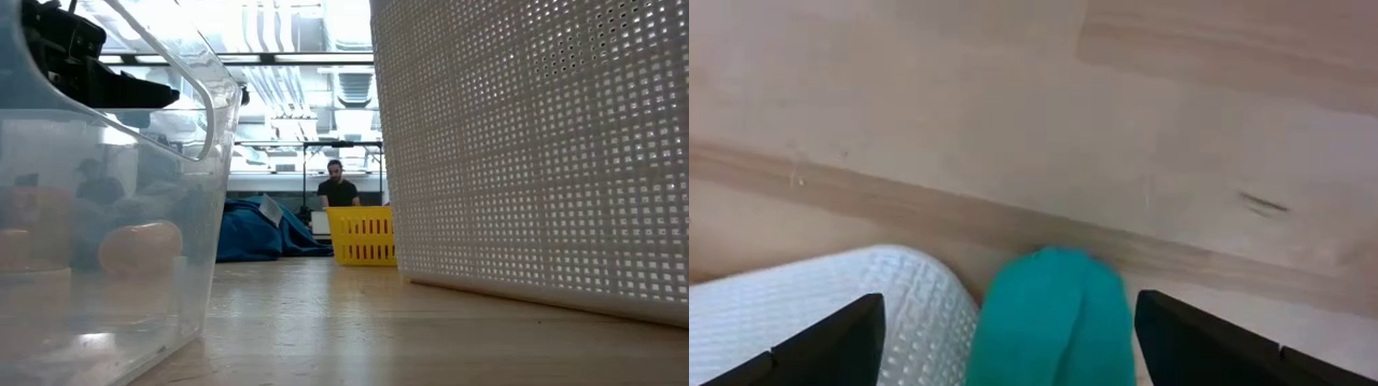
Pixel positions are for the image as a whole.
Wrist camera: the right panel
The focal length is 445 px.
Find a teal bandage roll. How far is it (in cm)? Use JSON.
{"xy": [1051, 360], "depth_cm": 11.2}
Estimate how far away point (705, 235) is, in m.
0.175
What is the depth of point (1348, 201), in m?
0.102
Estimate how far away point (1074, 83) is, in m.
0.098
